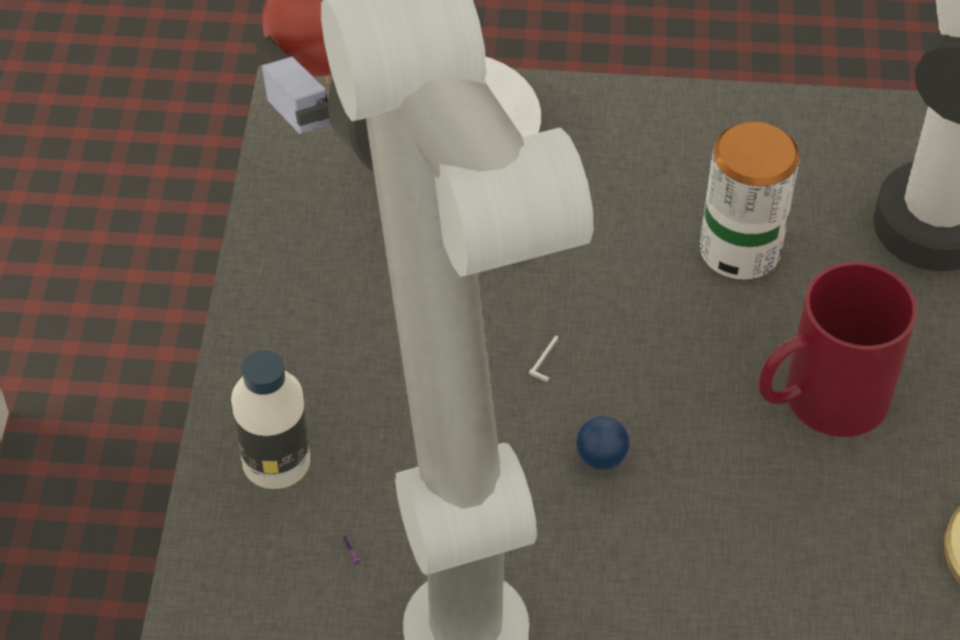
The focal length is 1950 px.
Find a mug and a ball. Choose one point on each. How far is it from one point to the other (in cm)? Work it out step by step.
Mug: pixel (837, 369), depth: about 141.7 cm
Ball: pixel (602, 442), depth: about 143.2 cm
Offset in the image plane: about 17.8 cm
Depth offset = 143.2 - 141.7 = 1.5 cm
Total distance = sqrt(offset in the image plane^2 + depth offset^2) = sqrt(17.8^2 + 1.5^2) = 17.9 cm
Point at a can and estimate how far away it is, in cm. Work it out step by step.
Pixel: (748, 200)
Edge pixels: (707, 193), (789, 208)
Size in the image = sqrt((789 - 707)^2 + (208 - 193)^2) = 83 px
Actual size: about 6.4 cm
Depth = focal length * actual size / size in the image = 1950 * 6.4 / 83 = 150.4 cm
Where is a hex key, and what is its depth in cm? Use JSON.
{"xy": [542, 359], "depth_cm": 151.9}
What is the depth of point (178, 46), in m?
2.598
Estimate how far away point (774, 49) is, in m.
2.598
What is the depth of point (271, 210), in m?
1.616
